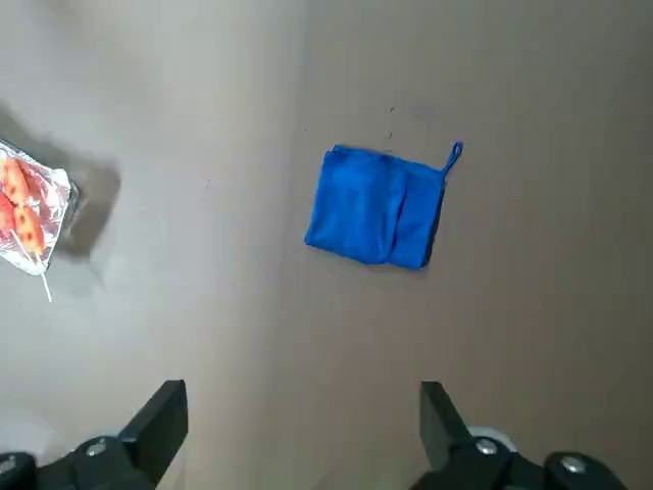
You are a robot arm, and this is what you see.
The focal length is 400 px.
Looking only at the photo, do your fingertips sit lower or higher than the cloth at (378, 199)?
The fingertips are lower in the photo.
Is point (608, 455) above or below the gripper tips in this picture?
In the picture, point (608, 455) is below the gripper tips.
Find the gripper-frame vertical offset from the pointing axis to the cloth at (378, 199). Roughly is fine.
Move 7 cm up.
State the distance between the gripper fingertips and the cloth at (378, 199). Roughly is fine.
Distance is 41 cm.
